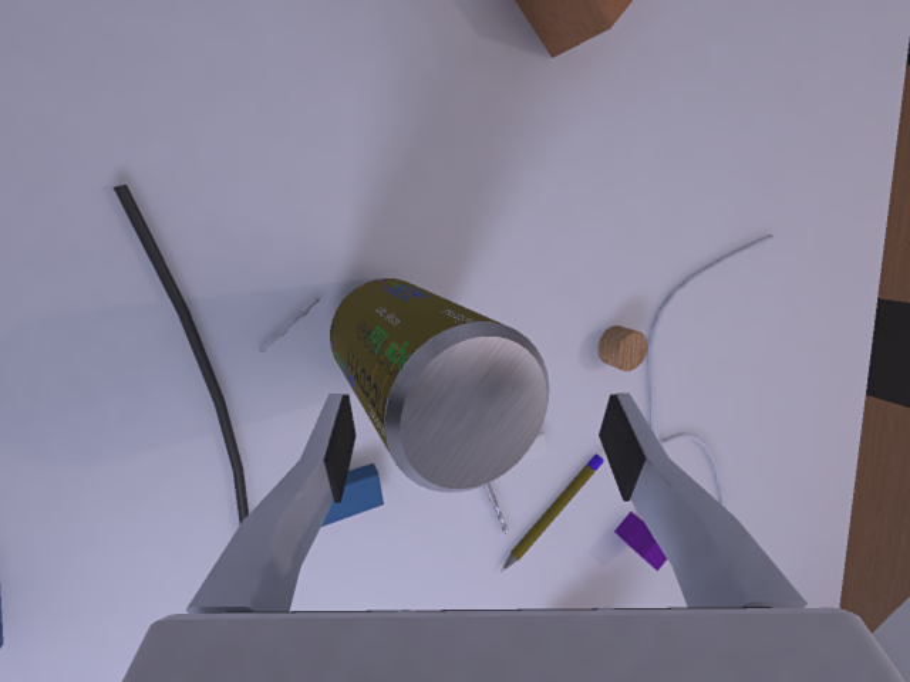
1. how far the block at [357, 495] from gripper fingers
(in m)
Approximately 0.159m.
2. how far the cylinder at [622, 348] from gripper fingers
(in m)
Approximately 0.211m.
3. how far the can at [440, 382] from gripper fingers
(in m)
Approximately 0.017m.
4. how far the drill bit at [495, 506] from gripper fingers
(in m)
Approximately 0.213m.
